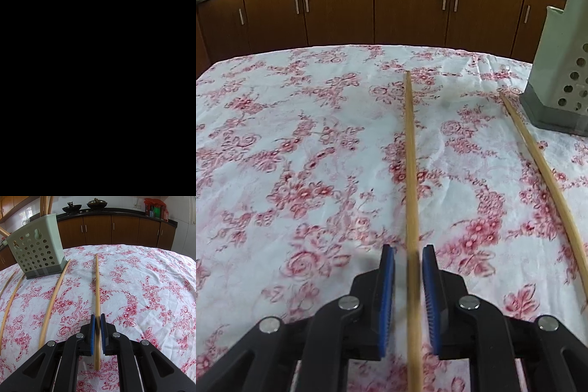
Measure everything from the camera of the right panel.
[request] Of point column 495, row 150 and point column 340, row 290, is the latter farther from the camera?
[reply] no
[request] Give the 3D distance separating point column 340, row 290 and point column 252, row 198. In m, please.
[reply] 0.09 meters
[request] Give me the depth of point column 252, row 198. In m, please.
[reply] 0.15 meters
